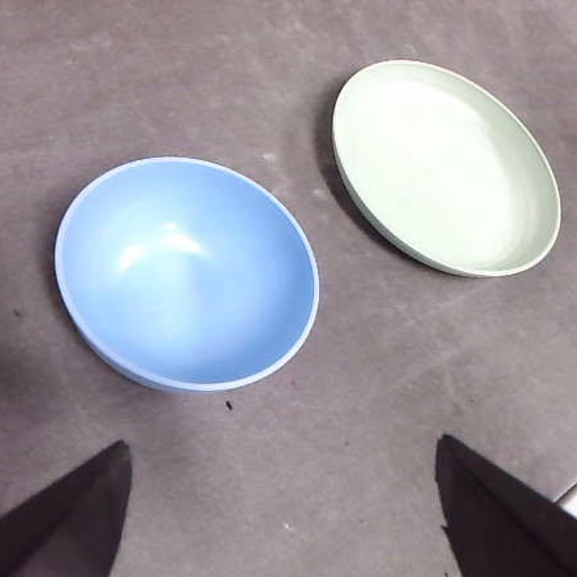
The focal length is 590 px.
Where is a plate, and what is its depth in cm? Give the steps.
Location: (443, 166)
Edges: (344, 85), (544, 257)
Span in pixels = √((544 - 344)² + (257 - 85)²) = 264 px
Actual span ≈ 19.9 cm
Distance from the camera = focal length · actual span / span in pixels = 590 · 19.9 / 264 = 44.5 cm
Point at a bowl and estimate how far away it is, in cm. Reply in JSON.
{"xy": [186, 271], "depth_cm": 35.5}
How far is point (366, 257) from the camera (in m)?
0.421
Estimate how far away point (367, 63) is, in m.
0.513
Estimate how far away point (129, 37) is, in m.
0.427
